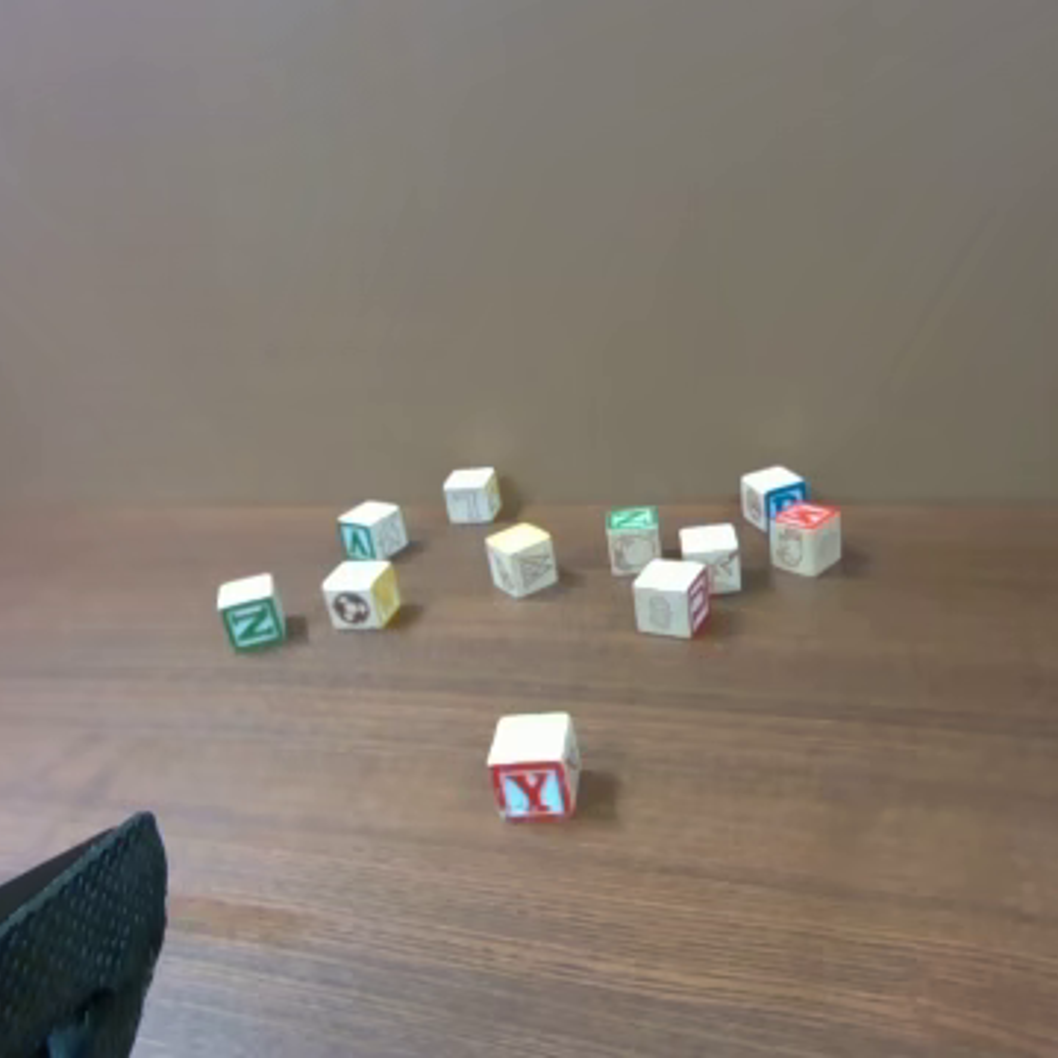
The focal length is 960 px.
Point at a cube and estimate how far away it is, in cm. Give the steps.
Location: (533, 762)
Endpoints: (531, 714), (538, 819)
Size in the image = √((538 - 531)² + (819 - 714)²) = 105 px
Physical size ≈ 4.2 cm
Depth = focal length · physical size / size in the image = 960 · 4.2 / 105 = 38.4 cm
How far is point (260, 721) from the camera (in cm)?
47.5
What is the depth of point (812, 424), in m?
0.613
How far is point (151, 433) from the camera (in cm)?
75.6
